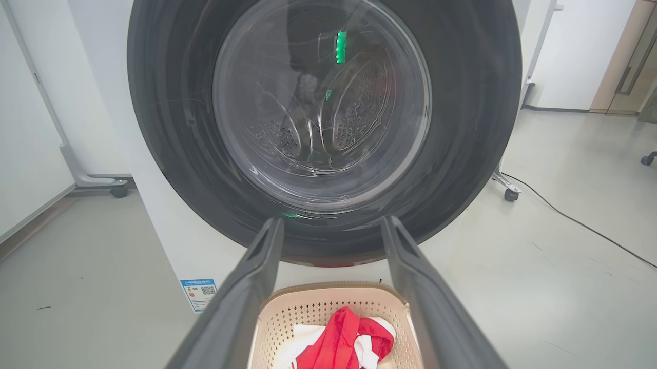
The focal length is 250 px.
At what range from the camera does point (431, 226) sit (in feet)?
1.22

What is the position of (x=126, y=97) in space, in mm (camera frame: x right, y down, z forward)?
(-253, -124, 304)

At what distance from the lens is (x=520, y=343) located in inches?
24.58

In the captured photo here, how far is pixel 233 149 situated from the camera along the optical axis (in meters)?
0.38

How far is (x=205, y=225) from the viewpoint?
436 mm

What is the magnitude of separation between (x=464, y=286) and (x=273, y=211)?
2.182ft

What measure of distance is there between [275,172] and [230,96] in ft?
0.42

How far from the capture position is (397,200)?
390 millimetres

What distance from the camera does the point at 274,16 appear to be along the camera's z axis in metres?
0.30

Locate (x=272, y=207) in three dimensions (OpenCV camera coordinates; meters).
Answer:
(-0.090, 0.018, 0.403)

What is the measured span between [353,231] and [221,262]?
0.905 ft

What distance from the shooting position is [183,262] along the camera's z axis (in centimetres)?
48.5

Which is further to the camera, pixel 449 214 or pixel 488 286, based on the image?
pixel 488 286

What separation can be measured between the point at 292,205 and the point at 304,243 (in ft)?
0.21

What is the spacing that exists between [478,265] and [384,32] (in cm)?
83.1

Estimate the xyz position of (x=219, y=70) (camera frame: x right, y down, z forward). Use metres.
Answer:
(-0.143, -0.167, 0.326)

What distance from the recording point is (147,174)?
14.56 inches

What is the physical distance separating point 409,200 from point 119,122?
1.369 feet

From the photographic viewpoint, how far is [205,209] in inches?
14.96
